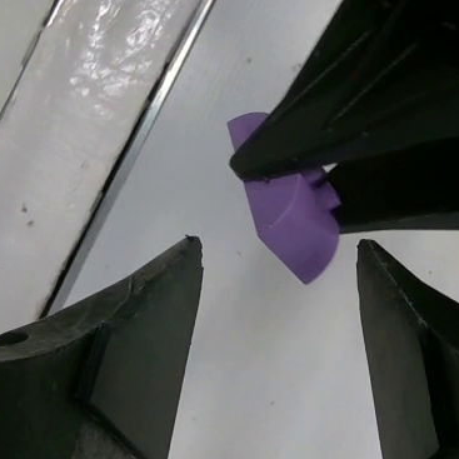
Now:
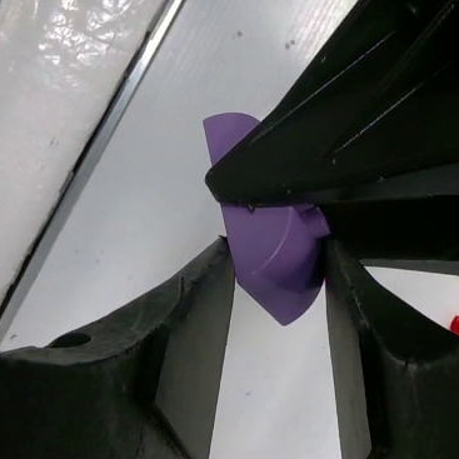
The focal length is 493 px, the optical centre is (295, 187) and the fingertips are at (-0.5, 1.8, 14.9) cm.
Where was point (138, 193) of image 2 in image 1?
[162, 209]
